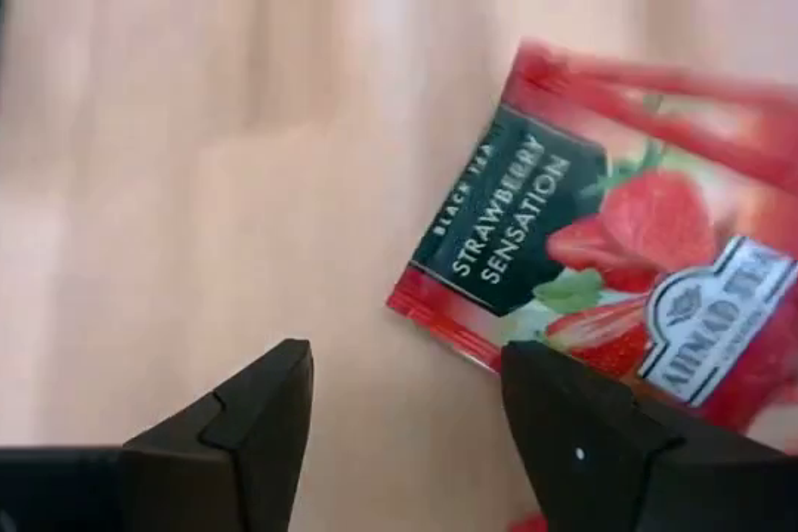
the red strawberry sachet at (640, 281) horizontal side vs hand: right
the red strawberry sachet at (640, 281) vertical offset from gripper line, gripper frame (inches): up: 0.7
